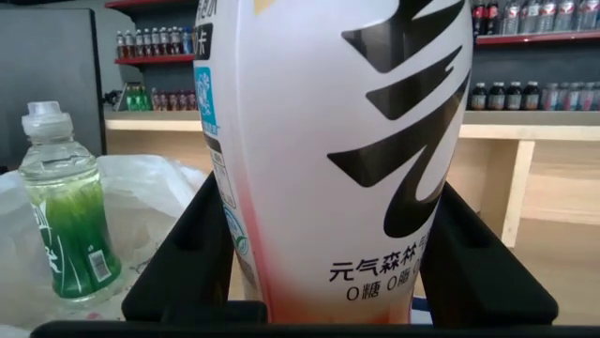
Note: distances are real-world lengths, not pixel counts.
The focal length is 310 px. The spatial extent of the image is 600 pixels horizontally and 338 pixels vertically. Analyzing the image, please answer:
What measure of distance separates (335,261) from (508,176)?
1.482 feet

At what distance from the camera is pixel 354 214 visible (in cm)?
6.9

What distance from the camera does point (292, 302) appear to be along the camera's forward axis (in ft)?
0.264

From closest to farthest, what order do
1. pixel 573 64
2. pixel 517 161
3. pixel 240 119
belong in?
pixel 240 119 < pixel 517 161 < pixel 573 64

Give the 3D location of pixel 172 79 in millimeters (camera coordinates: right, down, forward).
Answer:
(-781, -544, 1884)

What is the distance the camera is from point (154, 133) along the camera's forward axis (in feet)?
2.181

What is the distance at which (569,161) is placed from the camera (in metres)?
0.445

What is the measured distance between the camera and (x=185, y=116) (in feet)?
1.931

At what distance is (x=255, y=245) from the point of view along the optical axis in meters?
0.075

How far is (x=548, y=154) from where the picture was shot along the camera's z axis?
1.470 feet

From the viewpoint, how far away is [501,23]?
4.780 feet

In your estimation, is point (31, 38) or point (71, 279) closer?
point (71, 279)

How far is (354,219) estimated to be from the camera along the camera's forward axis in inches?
2.73

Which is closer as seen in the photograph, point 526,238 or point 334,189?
point 334,189

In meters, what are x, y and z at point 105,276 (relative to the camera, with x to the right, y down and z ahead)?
(-0.228, 0.128, 0.356)

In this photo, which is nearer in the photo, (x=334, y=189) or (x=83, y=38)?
(x=334, y=189)

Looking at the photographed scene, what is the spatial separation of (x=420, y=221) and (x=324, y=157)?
0.110 feet

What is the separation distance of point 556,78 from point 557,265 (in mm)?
1661

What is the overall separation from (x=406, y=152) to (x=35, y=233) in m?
0.493

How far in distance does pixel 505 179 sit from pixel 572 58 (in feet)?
5.243

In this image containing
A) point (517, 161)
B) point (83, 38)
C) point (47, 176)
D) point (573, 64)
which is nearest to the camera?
point (47, 176)

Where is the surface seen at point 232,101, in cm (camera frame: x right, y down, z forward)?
(-1.3, -1.3, 6.1)

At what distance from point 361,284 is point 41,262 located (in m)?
0.474
